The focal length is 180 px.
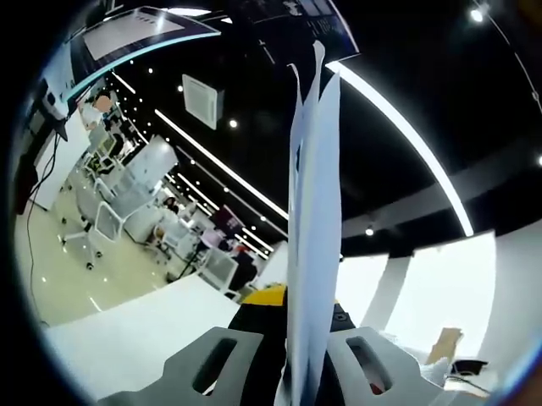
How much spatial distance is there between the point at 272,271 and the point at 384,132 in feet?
17.145

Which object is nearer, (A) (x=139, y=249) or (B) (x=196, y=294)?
(B) (x=196, y=294)

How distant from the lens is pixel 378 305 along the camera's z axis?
8.489 ft

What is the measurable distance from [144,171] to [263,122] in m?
3.882

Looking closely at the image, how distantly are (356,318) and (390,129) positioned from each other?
3.292 m

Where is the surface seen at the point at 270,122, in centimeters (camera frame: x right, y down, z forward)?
(-28.3, -132.2, 267.9)

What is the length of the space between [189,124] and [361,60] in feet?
13.626

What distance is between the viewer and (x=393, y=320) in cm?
209.1

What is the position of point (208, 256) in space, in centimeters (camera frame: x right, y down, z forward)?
(-100.4, 67.2, 203.2)

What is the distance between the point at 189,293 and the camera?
46.4 centimetres

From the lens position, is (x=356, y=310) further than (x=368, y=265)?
No

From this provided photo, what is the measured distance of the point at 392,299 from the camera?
2.448 meters

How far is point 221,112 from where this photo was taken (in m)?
2.716

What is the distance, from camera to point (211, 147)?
418.5 centimetres

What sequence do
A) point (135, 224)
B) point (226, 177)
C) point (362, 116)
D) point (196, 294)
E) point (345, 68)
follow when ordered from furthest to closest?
point (226, 177) > point (135, 224) > point (362, 116) > point (345, 68) > point (196, 294)

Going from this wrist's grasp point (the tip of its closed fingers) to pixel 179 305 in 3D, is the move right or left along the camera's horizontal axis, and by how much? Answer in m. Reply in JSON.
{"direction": "left", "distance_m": 0.266}

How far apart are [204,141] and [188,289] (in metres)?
4.467

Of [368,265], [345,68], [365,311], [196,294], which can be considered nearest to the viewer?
[196,294]

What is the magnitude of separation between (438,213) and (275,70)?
124.60 inches

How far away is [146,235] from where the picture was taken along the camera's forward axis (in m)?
2.561

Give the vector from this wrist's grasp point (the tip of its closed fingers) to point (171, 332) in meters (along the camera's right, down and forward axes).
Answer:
(-0.197, 0.171, 0.070)

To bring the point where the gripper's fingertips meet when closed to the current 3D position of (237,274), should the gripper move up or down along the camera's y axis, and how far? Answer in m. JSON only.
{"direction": "down", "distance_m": 0.817}

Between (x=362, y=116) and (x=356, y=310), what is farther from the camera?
(x=356, y=310)

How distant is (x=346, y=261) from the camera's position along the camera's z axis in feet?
15.171

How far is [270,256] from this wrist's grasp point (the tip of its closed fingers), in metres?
6.044

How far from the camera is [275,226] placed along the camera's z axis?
5.894 metres

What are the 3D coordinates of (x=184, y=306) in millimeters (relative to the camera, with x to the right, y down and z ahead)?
(-265, 263, 342)
